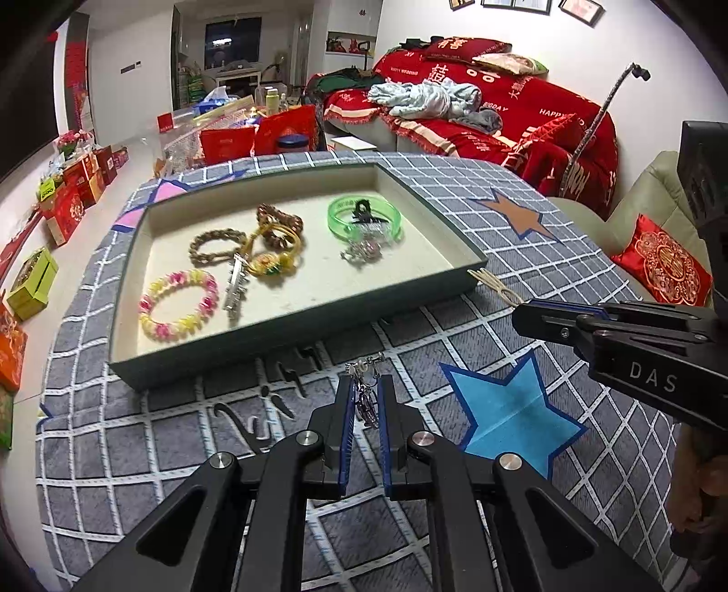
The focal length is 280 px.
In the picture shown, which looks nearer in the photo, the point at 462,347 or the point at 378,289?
the point at 378,289

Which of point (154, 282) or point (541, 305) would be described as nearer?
point (541, 305)

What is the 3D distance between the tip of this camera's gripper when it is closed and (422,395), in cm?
5.6

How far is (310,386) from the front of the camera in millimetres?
165

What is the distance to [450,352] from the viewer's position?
0.194 metres

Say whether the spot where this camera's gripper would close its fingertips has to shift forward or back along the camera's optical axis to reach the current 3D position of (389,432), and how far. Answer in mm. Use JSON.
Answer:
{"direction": "back", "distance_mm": 50}

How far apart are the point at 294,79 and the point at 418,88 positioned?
438.4 centimetres

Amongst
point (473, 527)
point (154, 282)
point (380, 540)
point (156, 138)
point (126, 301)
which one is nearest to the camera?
point (473, 527)

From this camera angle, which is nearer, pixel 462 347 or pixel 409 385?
pixel 409 385

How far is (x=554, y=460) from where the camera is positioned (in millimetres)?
143

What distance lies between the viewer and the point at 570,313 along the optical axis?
0.115m

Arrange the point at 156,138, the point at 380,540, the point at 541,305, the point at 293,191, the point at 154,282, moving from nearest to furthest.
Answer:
the point at 380,540, the point at 541,305, the point at 154,282, the point at 293,191, the point at 156,138

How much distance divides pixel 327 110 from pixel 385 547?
267.4 cm

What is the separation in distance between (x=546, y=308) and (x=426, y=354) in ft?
0.291

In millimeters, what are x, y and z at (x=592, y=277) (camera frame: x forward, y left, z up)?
(299, -316, 48)

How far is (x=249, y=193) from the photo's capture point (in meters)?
0.278

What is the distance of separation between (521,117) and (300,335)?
1805 millimetres

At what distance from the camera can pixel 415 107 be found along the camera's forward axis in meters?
1.198

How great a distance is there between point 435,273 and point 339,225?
0.108 m

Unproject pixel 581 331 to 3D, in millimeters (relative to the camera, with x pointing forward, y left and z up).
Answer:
(100, -97, -9)

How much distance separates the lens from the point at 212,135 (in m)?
0.546

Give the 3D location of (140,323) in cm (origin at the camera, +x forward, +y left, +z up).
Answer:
(16.9, 17.9, -0.9)

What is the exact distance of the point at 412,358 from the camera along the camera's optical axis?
0.187 metres

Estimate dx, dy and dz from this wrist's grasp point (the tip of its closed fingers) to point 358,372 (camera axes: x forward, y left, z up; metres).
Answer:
(0.003, 0.004, 0.006)

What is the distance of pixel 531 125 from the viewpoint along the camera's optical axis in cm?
114.4

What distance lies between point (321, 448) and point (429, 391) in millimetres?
113

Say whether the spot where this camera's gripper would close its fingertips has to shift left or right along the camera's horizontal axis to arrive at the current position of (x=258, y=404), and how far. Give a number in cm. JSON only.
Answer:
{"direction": "left", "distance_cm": 6.4}
